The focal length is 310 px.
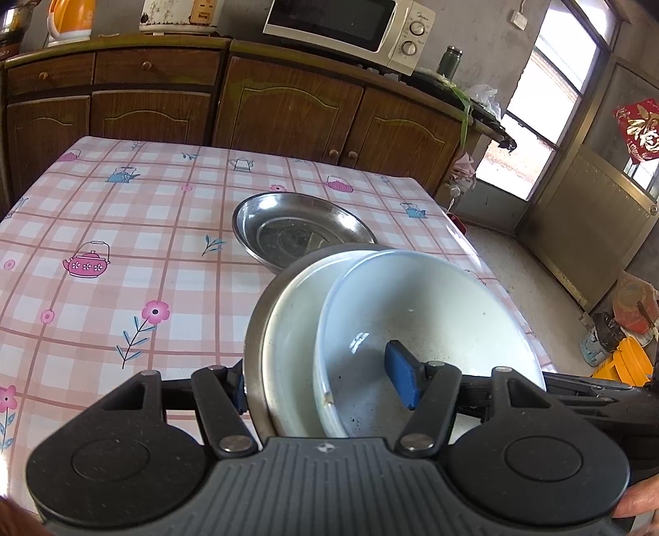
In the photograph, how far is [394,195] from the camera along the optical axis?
69.2 cm

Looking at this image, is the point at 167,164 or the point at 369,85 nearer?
the point at 167,164

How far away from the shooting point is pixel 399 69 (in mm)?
742

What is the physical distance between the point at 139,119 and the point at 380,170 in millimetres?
734

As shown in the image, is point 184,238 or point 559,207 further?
point 559,207

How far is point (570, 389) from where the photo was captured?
0.471ft

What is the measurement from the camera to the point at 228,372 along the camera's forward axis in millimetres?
101

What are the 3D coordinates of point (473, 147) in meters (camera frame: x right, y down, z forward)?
(0.743, -0.685, 1.341)

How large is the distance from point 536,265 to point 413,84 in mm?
1735

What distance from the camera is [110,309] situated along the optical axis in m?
0.267

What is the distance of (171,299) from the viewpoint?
1.003ft

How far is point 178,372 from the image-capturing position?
0.251 meters

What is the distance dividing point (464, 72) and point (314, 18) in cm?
89.7

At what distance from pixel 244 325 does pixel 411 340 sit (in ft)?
0.666

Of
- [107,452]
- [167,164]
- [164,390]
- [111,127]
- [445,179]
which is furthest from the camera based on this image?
[445,179]

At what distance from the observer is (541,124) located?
5.035 feet

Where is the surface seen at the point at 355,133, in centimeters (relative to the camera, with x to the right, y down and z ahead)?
(7.8, -42.2, 80.9)

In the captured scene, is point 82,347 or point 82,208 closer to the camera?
point 82,347

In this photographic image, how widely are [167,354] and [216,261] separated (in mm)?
143

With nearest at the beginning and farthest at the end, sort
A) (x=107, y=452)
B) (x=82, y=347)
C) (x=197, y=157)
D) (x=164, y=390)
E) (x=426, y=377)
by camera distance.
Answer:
(x=107, y=452), (x=164, y=390), (x=426, y=377), (x=82, y=347), (x=197, y=157)

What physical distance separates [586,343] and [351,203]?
1672 mm

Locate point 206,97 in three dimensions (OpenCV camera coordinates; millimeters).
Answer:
(-318, -480, 657)

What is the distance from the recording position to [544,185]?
72.99 inches
